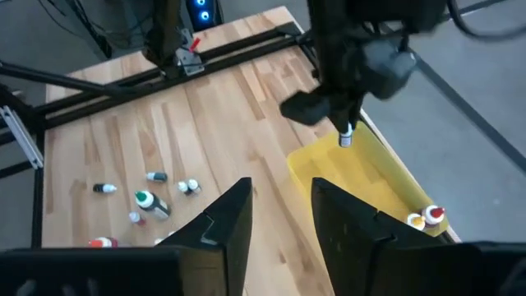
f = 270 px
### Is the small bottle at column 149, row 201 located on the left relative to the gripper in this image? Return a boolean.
True

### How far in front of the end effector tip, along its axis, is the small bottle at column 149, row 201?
Approx. 31.7 centimetres

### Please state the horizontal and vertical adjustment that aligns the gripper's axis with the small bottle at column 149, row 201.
Left: 21.3 centimetres, down: 20.7 centimetres

